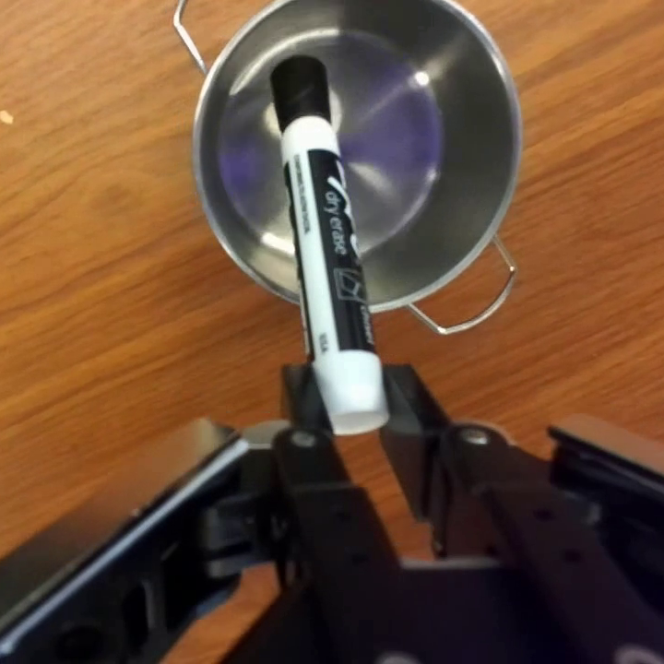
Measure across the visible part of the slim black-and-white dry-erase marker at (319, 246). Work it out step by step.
Real size ≈ 1.6 cm
Endpoints: (295, 251), (355, 240)
Size in pixels = √((355 - 295)² + (251 - 240)²) = 61 px
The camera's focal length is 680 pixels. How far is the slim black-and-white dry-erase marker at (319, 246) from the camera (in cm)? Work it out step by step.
Depth = focal length × real size / size in pixels = 680 × 1.6 / 61 = 17.8 cm
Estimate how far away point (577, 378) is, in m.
0.290
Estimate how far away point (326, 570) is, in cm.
8.6
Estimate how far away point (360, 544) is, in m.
0.091
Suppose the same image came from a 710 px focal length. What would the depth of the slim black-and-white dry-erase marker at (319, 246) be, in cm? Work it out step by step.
Depth = focal length × real size / size in pixels = 710 × 1.6 / 61 = 18.6 cm
